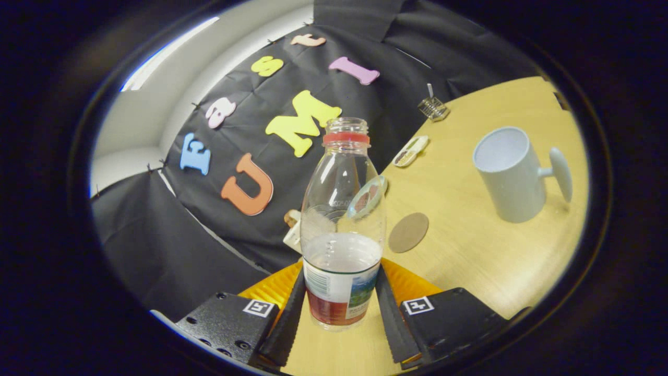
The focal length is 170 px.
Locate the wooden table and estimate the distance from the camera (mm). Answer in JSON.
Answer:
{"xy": [469, 271], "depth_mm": 157}

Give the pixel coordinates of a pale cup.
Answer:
(509, 177)

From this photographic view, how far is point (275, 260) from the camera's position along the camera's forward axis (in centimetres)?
87.8

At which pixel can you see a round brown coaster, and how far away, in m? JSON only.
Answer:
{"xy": [408, 232], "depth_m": 0.340}

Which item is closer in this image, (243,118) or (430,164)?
(430,164)

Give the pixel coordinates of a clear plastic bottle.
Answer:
(342, 219)

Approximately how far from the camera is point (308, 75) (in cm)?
77.5

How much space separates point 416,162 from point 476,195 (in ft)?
1.136

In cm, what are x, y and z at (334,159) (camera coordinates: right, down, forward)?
(-0.2, -2.5, 10.3)

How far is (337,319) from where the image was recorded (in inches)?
4.14

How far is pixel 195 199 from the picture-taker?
2.676 feet

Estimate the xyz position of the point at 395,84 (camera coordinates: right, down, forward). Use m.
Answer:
(0.334, -0.738, 0.758)

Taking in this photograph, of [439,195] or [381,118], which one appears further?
[381,118]

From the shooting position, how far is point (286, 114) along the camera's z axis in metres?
0.804

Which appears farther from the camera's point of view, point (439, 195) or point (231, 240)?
point (231, 240)

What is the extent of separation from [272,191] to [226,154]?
16.10 inches

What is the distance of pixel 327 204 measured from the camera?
0.100 metres

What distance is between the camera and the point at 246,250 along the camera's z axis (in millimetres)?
863

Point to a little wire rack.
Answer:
[433,108]

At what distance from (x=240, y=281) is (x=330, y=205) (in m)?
0.928

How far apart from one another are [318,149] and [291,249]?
0.627 m

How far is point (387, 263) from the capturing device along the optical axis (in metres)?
0.124

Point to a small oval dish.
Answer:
[410,150]
